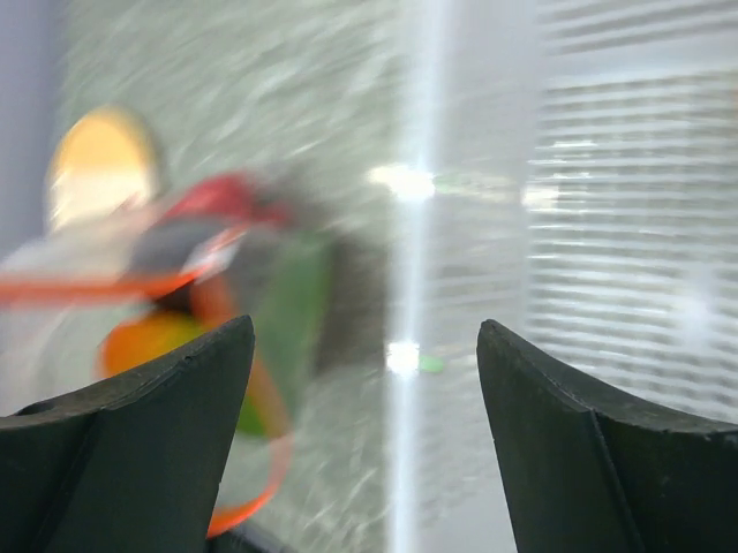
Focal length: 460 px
Of the point at (439, 369) and the point at (1, 175), the one sitting further away is the point at (1, 175).
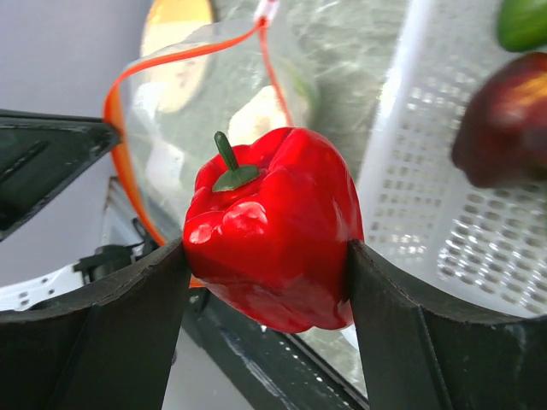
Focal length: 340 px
Of the point at (334, 90) and the point at (385, 190), the one sitting further away is the point at (334, 90).
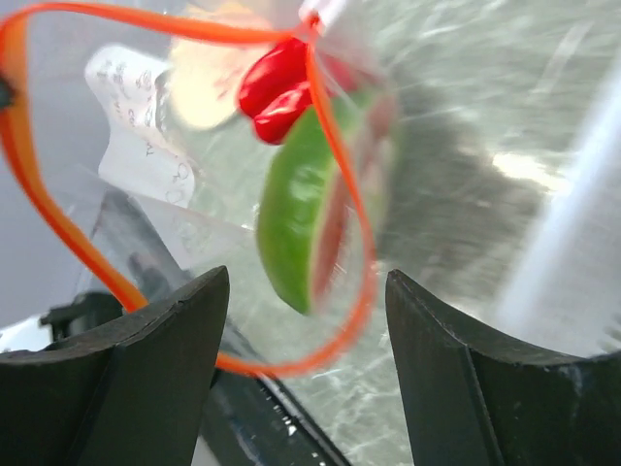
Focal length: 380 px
Of the point at (192, 450) and the point at (69, 440), the one sitting further away is the point at (192, 450).
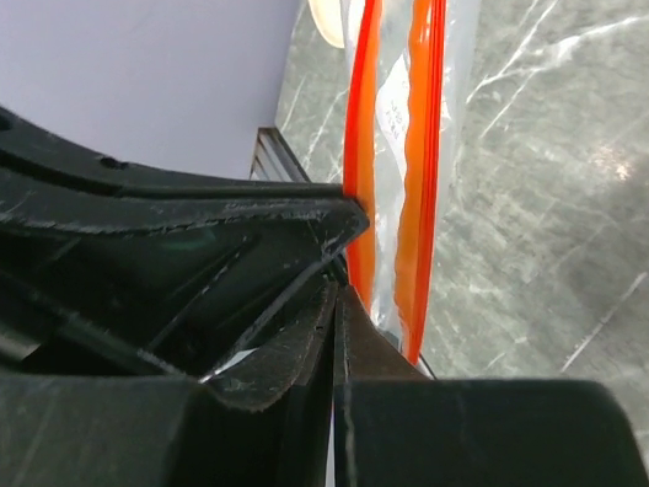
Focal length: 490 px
Of the point at (278, 70) and the point at (349, 245), the one sitting further away is the point at (278, 70).
